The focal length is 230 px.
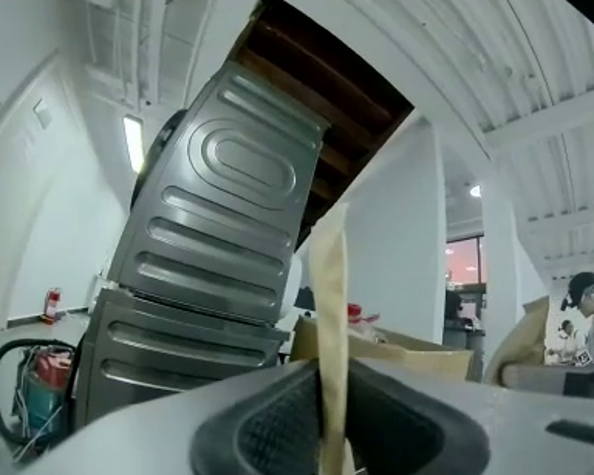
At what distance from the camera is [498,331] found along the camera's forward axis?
1.284 metres

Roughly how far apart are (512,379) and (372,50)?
1579 millimetres

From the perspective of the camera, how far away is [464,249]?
3.875 meters

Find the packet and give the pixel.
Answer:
[330,321]

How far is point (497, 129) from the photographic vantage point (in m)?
1.494

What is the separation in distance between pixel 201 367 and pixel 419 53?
1830 mm

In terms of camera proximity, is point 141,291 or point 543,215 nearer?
point 141,291

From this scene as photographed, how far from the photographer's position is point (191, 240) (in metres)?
0.599

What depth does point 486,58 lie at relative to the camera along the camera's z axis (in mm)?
1045

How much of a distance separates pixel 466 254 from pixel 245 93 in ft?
15.470

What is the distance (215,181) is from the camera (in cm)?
65.8

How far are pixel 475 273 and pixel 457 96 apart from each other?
3.651 m

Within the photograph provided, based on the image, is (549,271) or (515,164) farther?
(549,271)

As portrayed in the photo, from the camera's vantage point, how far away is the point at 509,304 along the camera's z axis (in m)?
1.288

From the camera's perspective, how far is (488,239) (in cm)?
161.3

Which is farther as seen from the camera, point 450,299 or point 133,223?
point 450,299

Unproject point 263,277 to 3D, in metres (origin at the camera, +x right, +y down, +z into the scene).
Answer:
(-0.098, 0.116, 0.676)

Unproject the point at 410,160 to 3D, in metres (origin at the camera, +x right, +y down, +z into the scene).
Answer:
(0.823, -0.585, 1.557)
